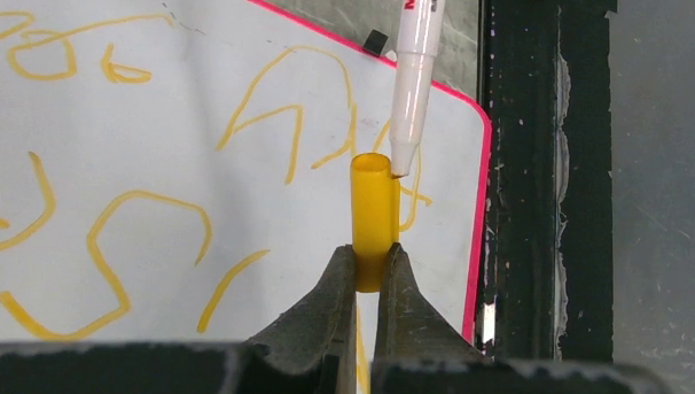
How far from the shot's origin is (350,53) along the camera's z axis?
0.344 meters

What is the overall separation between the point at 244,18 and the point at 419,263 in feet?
0.638

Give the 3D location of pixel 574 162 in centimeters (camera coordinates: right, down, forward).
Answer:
(19.1, -2.9, 40.0)

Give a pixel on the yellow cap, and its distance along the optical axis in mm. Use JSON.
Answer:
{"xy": [374, 221], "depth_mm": 132}

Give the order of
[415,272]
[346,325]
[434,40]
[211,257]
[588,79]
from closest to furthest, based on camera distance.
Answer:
[346,325]
[434,40]
[211,257]
[415,272]
[588,79]

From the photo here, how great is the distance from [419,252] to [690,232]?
30.7 cm

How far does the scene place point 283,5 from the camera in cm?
37.8

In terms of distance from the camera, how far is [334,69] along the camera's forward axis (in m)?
0.329

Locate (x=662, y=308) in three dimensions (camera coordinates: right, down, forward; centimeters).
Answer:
(27.4, 9.7, 40.1)

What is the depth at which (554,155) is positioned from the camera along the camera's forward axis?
39.9 cm

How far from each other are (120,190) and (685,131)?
45.9cm

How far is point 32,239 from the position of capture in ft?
0.701

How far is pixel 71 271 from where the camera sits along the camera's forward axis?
0.211 meters

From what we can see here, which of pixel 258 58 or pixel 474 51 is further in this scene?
pixel 474 51

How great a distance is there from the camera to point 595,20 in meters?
0.419

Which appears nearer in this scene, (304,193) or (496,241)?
(304,193)

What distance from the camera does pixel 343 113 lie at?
1.014ft

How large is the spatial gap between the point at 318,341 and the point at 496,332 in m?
0.329
